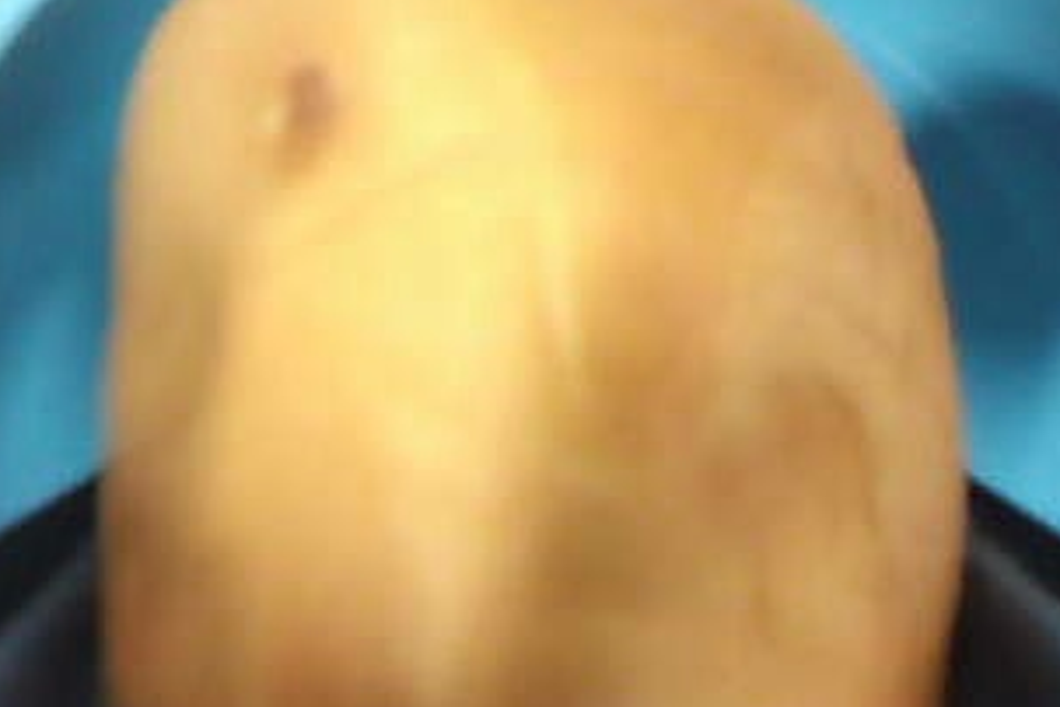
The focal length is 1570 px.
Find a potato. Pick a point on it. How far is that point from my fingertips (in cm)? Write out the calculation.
Where the fingertips would meet: pixel (551, 488), depth ~ 13.4 cm
Potato: pixel (536, 397), depth ~ 8.1 cm
Forward = object depth - fingertip depth = 8.1 - 13.4 = -5.3 cm
Right of the fingertips ~ -0.1 cm
Down from the fingertips ~ -1.5 cm
Straight-line distance = sqrt(forward**2 + right**2 + down**2) = sqrt((-5.3)**2 + (-0.1)**2 + (-1.5)**2) = 5.5 cm
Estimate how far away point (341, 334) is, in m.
0.085
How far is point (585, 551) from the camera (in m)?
0.080
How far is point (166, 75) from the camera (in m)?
0.102
